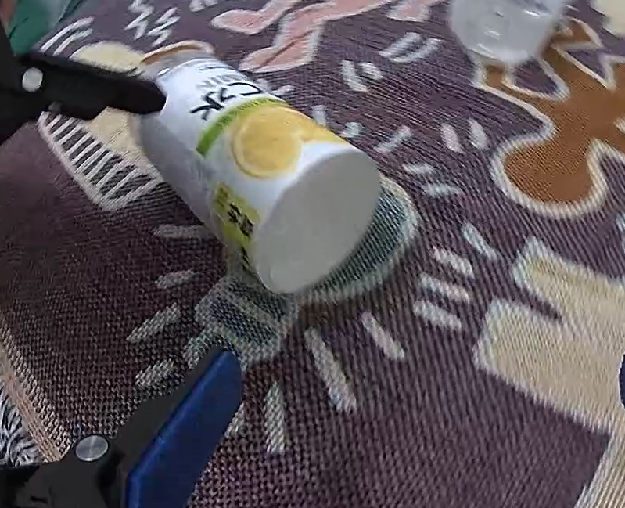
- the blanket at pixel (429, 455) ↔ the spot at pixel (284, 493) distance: 5 cm
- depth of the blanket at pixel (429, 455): 16 cm
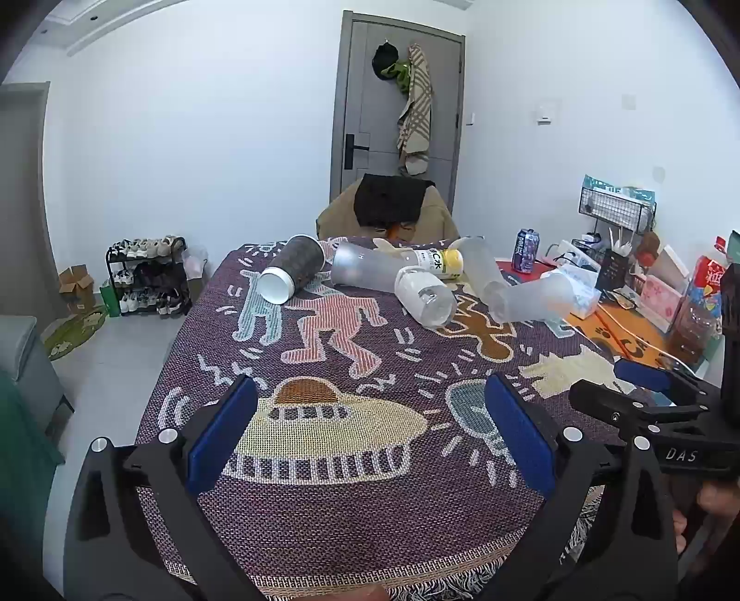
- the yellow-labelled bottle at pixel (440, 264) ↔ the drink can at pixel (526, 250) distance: 30 cm
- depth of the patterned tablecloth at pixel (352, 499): 19 cm
